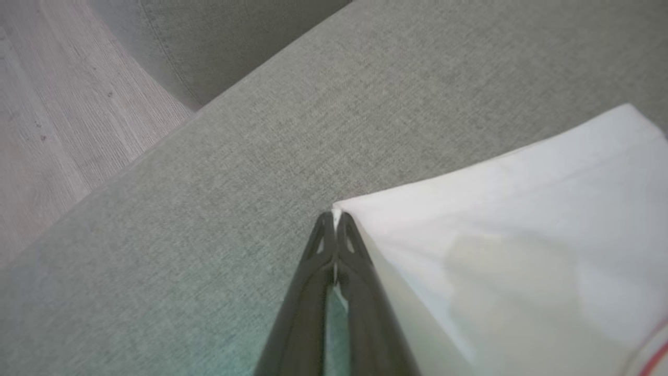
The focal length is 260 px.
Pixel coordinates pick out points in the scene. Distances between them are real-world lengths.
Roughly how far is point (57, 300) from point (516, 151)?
204 millimetres

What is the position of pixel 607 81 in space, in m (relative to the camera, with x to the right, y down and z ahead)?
(0.119, -0.051, 0.104)

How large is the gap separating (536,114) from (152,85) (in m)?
0.635

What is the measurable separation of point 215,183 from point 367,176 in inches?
2.61

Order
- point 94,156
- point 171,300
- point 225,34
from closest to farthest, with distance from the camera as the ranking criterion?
point 171,300, point 225,34, point 94,156

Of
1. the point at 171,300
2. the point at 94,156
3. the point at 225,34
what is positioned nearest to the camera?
the point at 171,300

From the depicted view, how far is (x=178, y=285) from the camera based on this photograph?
0.101m

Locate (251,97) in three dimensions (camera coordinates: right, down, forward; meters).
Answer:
(-0.040, -0.049, 0.122)

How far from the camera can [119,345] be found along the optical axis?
9.6 cm

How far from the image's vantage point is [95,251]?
110 mm

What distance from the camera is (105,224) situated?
11.3 cm

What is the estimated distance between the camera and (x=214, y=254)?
0.103 meters

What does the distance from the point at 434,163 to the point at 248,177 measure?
0.257 ft

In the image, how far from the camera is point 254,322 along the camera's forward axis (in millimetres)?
95

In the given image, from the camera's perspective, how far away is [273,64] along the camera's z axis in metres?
0.126

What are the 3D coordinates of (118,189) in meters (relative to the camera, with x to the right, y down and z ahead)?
(-0.103, -0.005, 0.118)

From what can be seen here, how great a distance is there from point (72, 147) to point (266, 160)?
0.622 meters

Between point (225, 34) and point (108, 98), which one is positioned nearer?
point (225, 34)

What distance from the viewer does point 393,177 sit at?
0.104 meters

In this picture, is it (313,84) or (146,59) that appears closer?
(313,84)

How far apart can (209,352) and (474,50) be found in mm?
166

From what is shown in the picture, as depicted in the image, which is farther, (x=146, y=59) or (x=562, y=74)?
(x=146, y=59)

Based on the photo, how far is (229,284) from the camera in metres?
0.100
